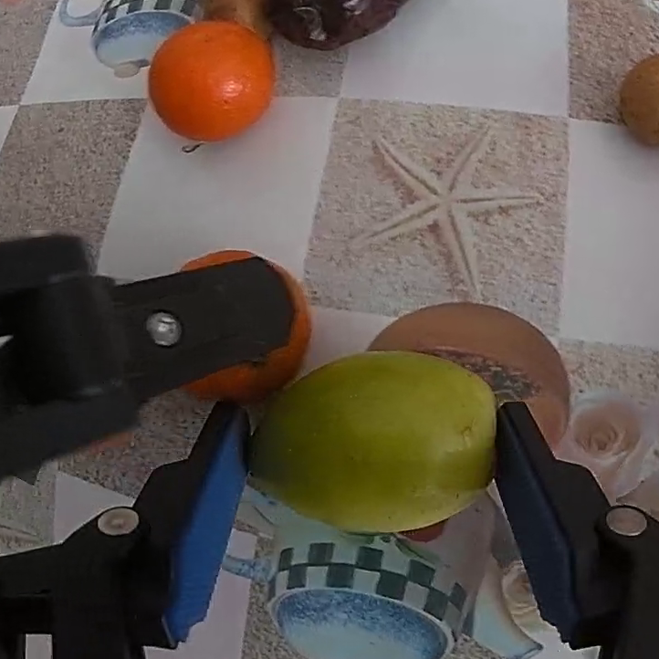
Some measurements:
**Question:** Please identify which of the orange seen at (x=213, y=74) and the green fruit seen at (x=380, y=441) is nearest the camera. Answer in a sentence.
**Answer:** Weighing the orange seen at (x=213, y=74) against the green fruit seen at (x=380, y=441) for camera distance, the nearer is the green fruit.

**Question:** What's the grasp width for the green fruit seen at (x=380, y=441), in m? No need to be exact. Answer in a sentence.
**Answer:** The span of the green fruit seen at (x=380, y=441) from edge to edge is 0.05 metres.

